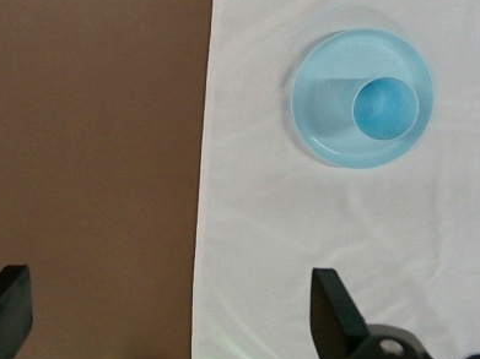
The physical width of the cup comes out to 77 millimeters.
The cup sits 607 millimeters from the camera.
